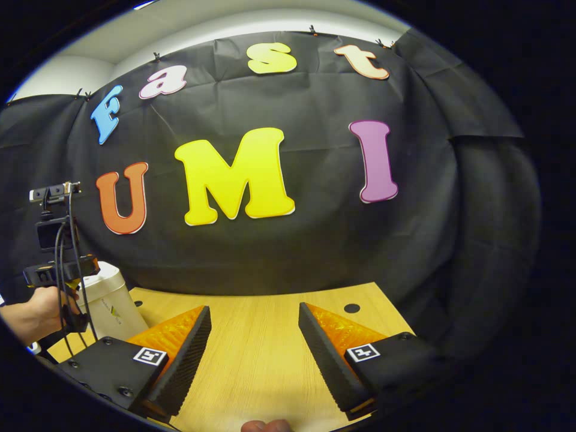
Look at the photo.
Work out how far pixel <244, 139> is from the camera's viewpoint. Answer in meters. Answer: 0.541 m
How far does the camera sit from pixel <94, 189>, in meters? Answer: 0.502 m
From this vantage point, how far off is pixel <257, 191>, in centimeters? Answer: 56.4 cm
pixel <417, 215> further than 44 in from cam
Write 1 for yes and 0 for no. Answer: 0
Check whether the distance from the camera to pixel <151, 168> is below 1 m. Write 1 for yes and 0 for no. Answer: 1
